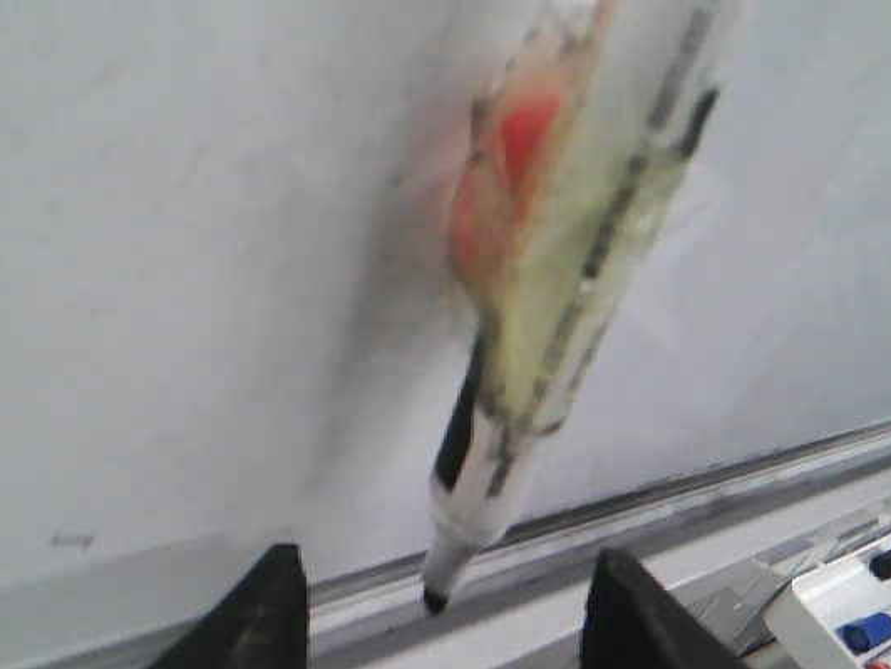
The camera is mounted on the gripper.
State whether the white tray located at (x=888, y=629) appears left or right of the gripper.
Right!

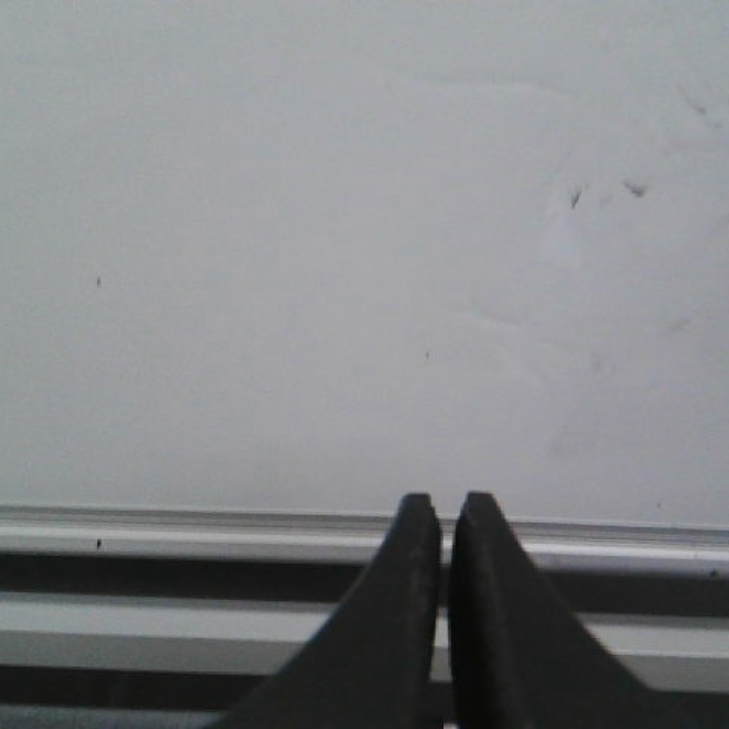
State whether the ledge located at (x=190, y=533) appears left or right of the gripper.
Left!

